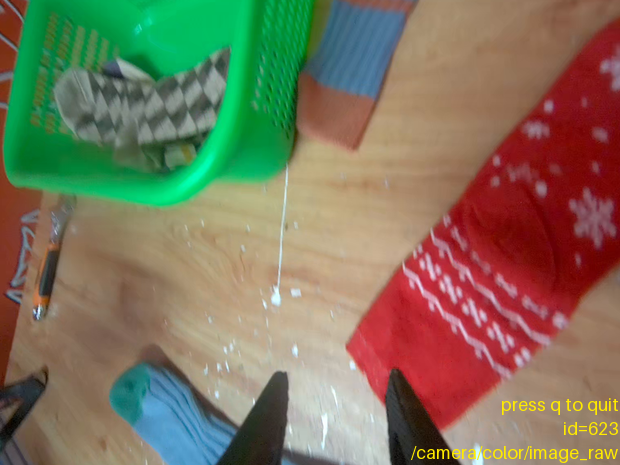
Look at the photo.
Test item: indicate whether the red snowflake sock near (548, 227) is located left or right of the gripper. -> right
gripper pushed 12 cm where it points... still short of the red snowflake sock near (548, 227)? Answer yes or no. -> no
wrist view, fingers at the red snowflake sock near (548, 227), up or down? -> up
